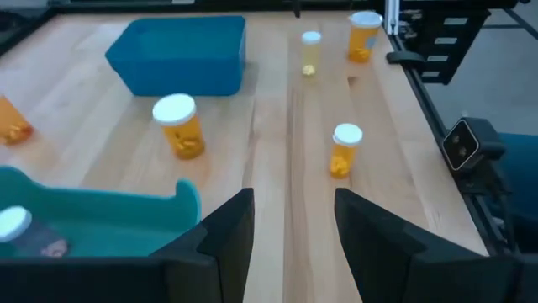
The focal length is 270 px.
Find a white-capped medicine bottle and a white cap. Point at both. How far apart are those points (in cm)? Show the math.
White-capped medicine bottle: pixel (311, 38), depth ≈ 38.5 cm
White cap: pixel (174, 108), depth ≈ 28.6 cm
Offset across the image ≈ 19.7 cm
Depth offset = 38.5 - 28.6 = 9.9 cm
Distance = √(offset across the image² + depth offset²) = √(19.7² + 9.9²) = 22.0 cm
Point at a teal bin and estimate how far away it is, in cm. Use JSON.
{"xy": [113, 224], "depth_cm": 26.4}
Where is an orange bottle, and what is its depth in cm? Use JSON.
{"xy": [15, 127], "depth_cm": 34.5}
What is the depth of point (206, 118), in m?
0.373
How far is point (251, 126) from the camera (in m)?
0.359
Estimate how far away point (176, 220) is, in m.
0.247
